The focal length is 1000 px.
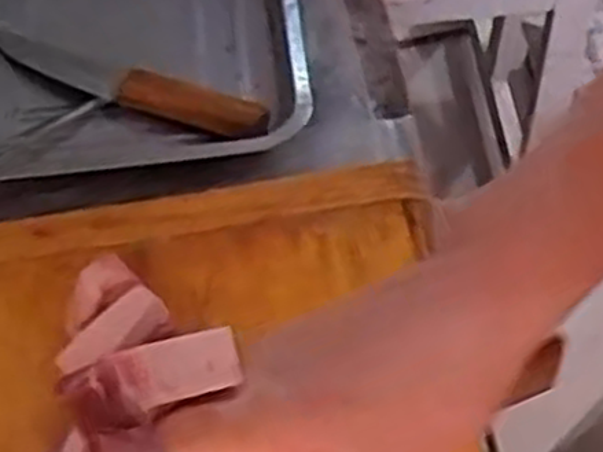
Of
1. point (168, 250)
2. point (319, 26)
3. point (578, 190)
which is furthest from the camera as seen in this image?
point (319, 26)

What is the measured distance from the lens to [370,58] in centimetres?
76.4

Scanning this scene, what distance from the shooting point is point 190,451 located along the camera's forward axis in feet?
1.241

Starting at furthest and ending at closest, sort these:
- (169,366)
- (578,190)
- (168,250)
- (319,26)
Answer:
(319,26) → (168,250) → (169,366) → (578,190)

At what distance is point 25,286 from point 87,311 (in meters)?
0.063

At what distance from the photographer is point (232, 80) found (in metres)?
0.737

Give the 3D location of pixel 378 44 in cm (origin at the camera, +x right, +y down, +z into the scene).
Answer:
(6.0, -14.1, 77.2)

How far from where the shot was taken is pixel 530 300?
358 mm

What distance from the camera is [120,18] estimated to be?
30.60 inches

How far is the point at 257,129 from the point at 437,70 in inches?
53.14

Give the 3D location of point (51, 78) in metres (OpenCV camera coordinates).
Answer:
(-0.186, -0.110, 0.742)

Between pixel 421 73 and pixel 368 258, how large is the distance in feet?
4.730

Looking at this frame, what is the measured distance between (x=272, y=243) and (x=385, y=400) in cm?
27.0

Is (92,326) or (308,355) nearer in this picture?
(308,355)

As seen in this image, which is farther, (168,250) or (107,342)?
(168,250)

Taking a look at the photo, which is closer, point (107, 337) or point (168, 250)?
point (107, 337)

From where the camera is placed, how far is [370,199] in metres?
0.632

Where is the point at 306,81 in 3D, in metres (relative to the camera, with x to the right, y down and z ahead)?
(0.004, -0.101, 0.698)

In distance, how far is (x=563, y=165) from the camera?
35.8 centimetres

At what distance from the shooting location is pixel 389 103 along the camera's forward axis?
747 mm

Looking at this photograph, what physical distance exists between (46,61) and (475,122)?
3.863 ft

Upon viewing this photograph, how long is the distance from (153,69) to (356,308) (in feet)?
1.303

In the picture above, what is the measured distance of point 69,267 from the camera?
0.615m
